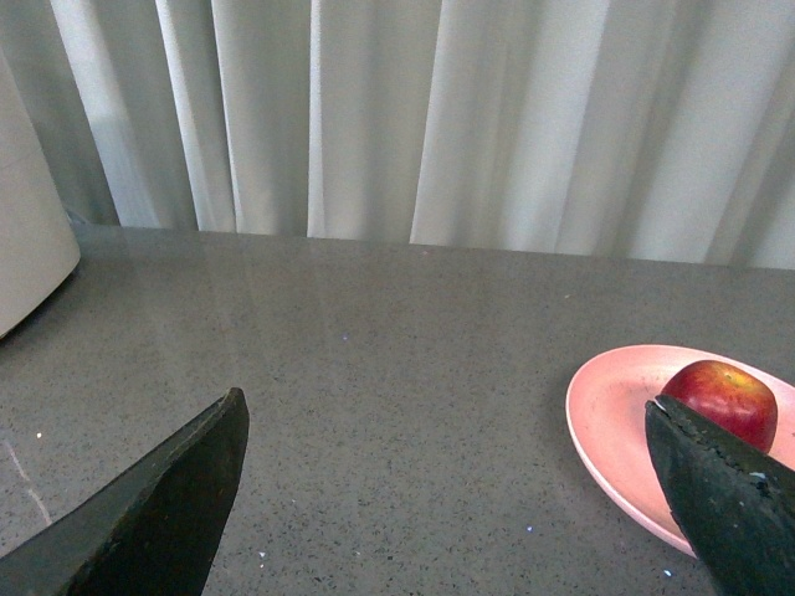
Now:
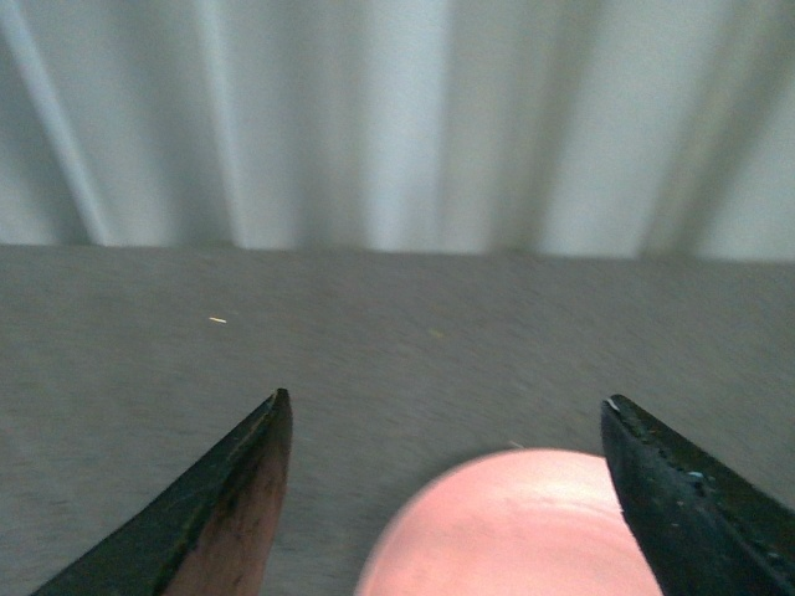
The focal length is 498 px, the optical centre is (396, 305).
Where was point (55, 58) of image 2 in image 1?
[332, 109]
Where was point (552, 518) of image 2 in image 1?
hidden
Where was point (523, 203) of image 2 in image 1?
[623, 218]
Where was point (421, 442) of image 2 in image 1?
[573, 350]
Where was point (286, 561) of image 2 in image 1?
[504, 397]
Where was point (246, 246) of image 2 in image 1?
[417, 242]
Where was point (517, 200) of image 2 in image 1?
[618, 216]
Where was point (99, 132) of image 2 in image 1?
[341, 156]
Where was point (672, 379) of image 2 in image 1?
[742, 330]
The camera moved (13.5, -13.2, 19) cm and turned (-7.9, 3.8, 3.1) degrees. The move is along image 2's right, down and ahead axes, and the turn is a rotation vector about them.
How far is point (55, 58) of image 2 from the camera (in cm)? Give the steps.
In image 1: (332, 109)
Lens distortion: small
Without the rotation = (332, 109) rotated by (7.9, -3.8, -3.1) degrees = (279, 27)
Disparity in x = 279 - 55 = 224 px
Pixels from centre = 279 - 396 = -117 px
Depth = (focal length × move right - pixels from centre × move ahead) / disparity = (498 × 13.5 - (-117) × 19) / 224 = (6723 - (-2223)) / 224 = 8946 / 224 = 39.9 cm
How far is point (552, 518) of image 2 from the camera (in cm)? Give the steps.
In image 1: hidden, so can't triangulate
Depth by eye ≈ 30.0 cm
